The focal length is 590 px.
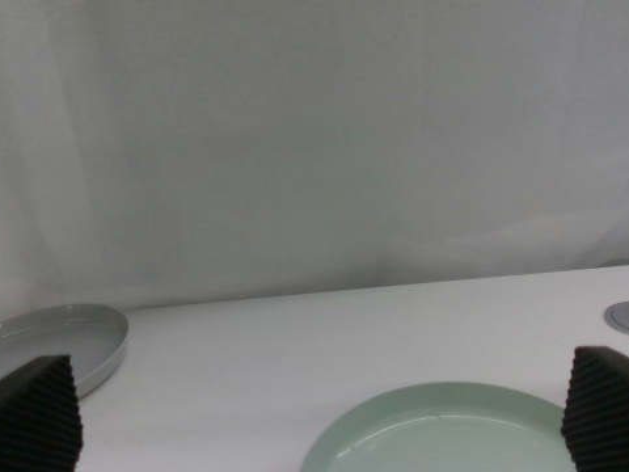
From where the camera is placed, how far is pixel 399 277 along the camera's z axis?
0.645 meters

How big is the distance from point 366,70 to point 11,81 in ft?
1.101

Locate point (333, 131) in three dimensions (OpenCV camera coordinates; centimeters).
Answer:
(1.9, -10.2, 58.2)

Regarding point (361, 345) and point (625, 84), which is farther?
point (625, 84)

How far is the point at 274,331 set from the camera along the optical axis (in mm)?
560

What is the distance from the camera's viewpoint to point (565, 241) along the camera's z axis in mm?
638

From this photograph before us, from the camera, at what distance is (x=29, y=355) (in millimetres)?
575

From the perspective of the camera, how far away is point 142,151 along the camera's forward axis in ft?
1.908

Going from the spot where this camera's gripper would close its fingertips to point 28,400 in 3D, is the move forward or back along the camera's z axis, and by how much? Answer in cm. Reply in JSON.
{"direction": "back", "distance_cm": 2.0}

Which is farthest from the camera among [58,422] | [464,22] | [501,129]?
[501,129]

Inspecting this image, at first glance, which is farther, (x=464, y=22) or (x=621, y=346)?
(x=464, y=22)

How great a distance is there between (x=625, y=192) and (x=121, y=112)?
0.513 metres

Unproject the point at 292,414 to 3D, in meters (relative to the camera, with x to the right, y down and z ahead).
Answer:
(-0.016, 0.132, 0.436)

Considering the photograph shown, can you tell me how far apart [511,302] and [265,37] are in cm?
33.6

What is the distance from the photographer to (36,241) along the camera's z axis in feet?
2.022

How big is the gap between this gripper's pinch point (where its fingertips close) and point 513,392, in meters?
0.322

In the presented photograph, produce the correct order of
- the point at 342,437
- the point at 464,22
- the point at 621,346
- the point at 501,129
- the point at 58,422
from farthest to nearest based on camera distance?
the point at 501,129 → the point at 464,22 → the point at 621,346 → the point at 342,437 → the point at 58,422

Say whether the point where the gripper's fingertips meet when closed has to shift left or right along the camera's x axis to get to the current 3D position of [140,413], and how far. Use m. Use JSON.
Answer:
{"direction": "left", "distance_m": 0.139}

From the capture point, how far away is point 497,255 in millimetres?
640

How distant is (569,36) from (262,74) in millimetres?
286

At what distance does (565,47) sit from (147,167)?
16.34 inches

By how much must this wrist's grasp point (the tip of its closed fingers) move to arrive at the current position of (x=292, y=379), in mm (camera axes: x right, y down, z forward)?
(-21, 84, 360)

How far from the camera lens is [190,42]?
1.794 feet

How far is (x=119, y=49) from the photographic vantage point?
1.791 ft

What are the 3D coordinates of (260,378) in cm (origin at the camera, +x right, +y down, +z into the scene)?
(-4.5, 11.7, 48.7)

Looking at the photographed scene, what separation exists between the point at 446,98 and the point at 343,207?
145 millimetres

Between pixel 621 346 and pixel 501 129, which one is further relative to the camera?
pixel 501 129
